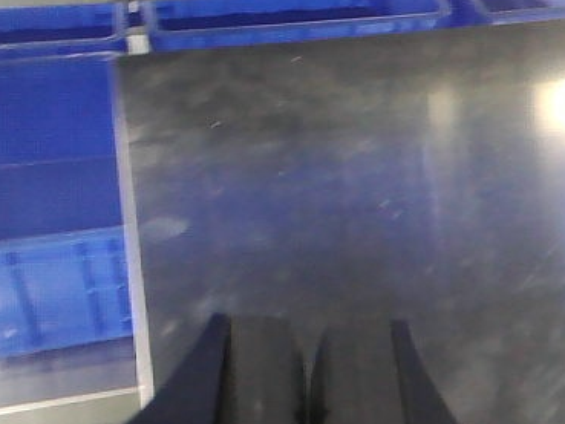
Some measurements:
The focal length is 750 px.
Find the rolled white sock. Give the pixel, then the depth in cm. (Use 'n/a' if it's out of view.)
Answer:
n/a
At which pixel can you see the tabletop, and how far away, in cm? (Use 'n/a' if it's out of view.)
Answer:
(457, 224), 42.0 cm
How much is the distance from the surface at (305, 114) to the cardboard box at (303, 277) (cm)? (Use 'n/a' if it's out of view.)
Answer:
n/a
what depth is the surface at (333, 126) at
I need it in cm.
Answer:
47.9
